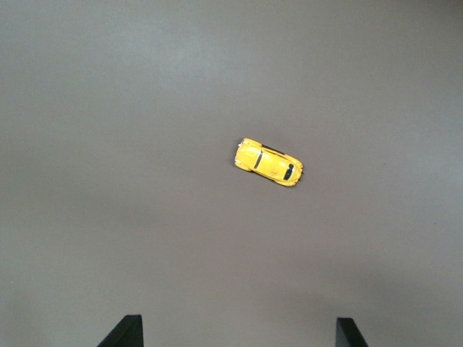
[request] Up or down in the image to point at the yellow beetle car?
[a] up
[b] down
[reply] a
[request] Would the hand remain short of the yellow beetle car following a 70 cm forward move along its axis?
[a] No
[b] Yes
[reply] a
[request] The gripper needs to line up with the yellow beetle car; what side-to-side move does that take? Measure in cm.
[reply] Right by 0.4 cm.
